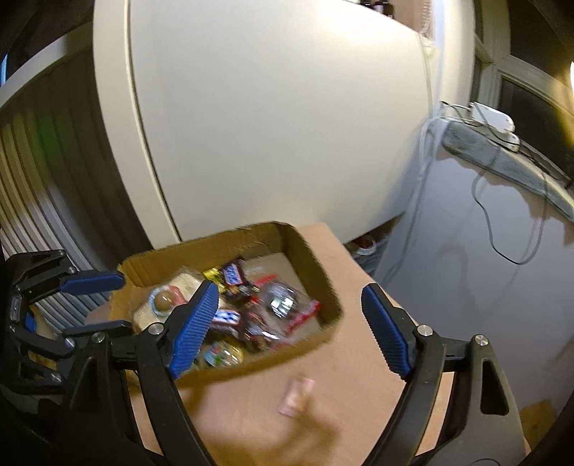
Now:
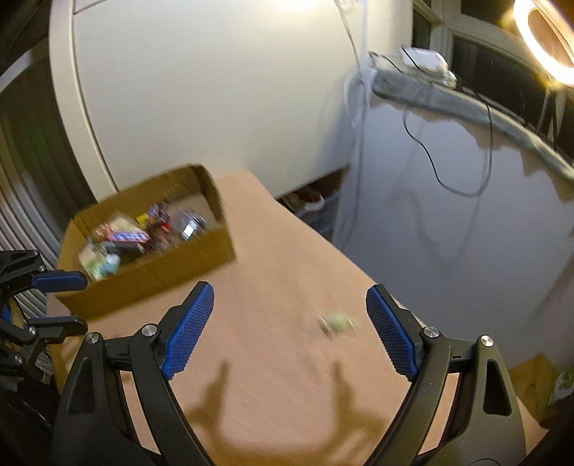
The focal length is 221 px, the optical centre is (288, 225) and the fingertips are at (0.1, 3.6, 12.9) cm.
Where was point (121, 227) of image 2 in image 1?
[190, 288]
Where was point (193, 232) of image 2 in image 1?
[289, 311]
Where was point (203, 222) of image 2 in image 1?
[297, 297]
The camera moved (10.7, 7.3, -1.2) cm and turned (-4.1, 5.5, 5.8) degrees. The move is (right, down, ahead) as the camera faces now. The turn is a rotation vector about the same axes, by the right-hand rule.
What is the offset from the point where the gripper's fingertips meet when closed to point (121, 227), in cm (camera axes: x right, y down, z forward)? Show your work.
Same point in image 1: (190, 288)
Lens distortion: too large to triangulate
Depth by eye ≈ 24.6 cm
Right of the camera ≈ -23.7 cm
Down from the camera ≈ 0.2 cm
From the fingertips = (right, down, depth) − fingertips = (-23.7, 0.2, 24.6) − (0.1, 3.6, 12.9) = (-23.8, -3.4, 11.7) cm
Would closing now pinch that exact spot? no
